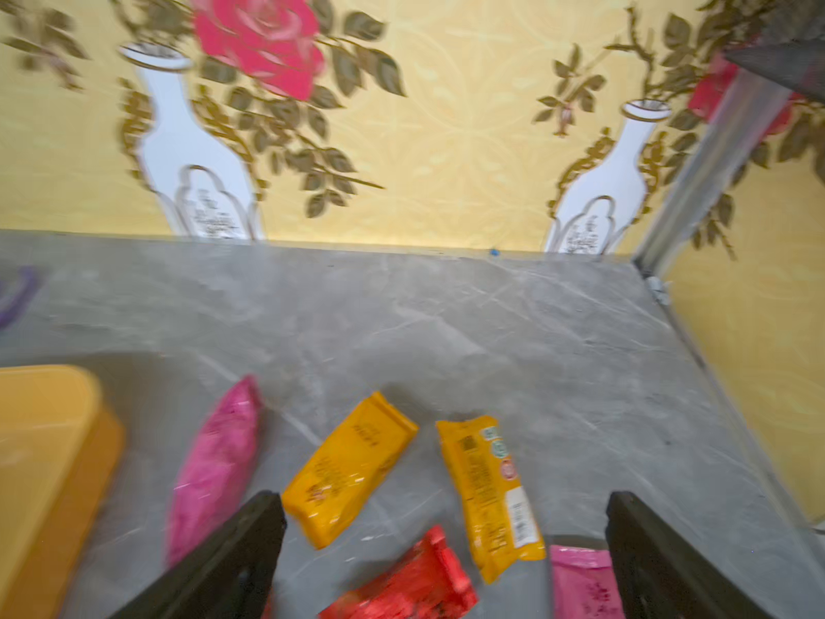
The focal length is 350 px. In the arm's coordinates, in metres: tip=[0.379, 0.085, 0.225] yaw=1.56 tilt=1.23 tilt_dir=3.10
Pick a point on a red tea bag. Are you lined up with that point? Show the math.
Red tea bag: at (424, 589)
Going straight down, the gripper lands at: (410, 602)
Error right in the image ≈ 0.009 m
Error up in the image ≈ 0.007 m
Image right, in the arm's axes = (cos(yaw), sin(yaw)) = (cos(1.56), sin(1.56)) = (0.011, 1.000)
Image up, in the arm's axes = (-sin(yaw), cos(yaw)) = (-1.000, 0.011)
Move = error right × image right + error up × image up = 0.009 × (0.011, 1.000) + 0.007 × (-1.000, 0.011) = (-0.007, 0.009) m
Target = tip + move = (0.379, 0.085) + (-0.007, 0.009) = (0.372, 0.094) m
Length of the move = √((-0.007)² + 0.009²) = 0.011 m
Lined up (within 0.02 m)? 0.011 < 0.02, so yes
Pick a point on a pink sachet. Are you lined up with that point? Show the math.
Pink sachet: at (217, 469)
Going straight down, the gripper lands at: (410, 602)
Error right in the image ≈ -0.148 m
Error up in the image ≈ 0.068 m
Image right, in the arm's axes = (cos(yaw), sin(yaw)) = (cos(1.56), sin(1.56)) = (0.011, 1.000)
Image up, in the arm's axes = (-sin(yaw), cos(yaw)) = (-1.000, 0.011)
Move = error right × image right + error up × image up = -0.148 × (0.011, 1.000) + 0.068 × (-1.000, 0.011) = (-0.070, -0.147) m
Target = tip + move = (0.379, 0.085) + (-0.070, -0.147) = (0.309, -0.062) m
Length of the move = √((-0.070)² + (-0.147)²) = 0.163 m
Lined up (within 0.02 m)? 0.163 ≥ 0.02, so no
